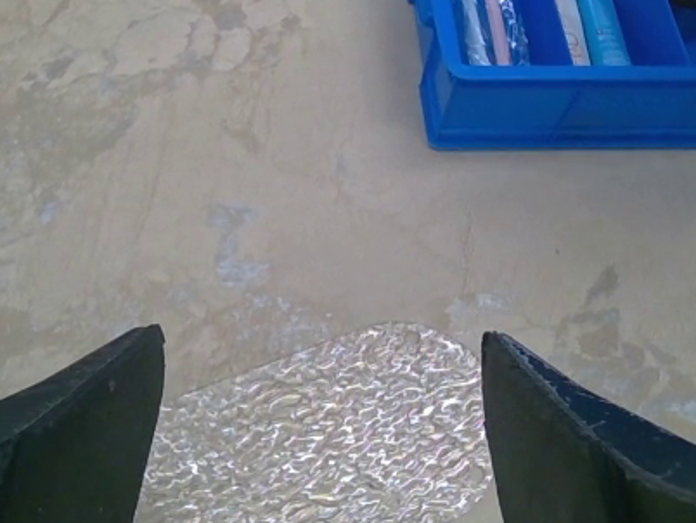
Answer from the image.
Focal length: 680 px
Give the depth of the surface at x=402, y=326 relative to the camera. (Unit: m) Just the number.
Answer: 0.410
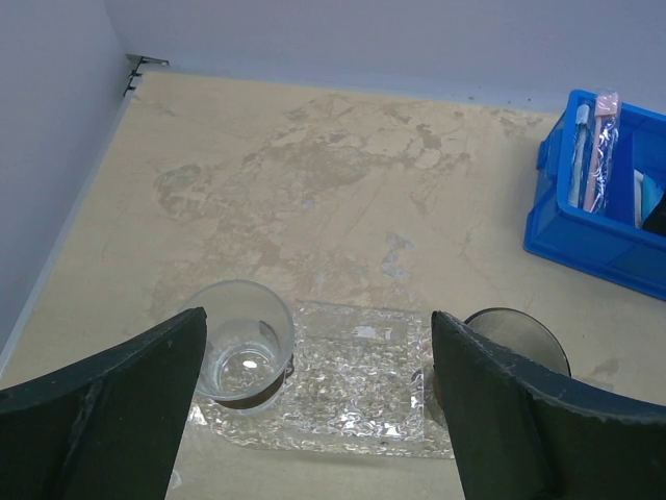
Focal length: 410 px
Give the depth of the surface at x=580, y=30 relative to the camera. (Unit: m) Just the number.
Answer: 0.521
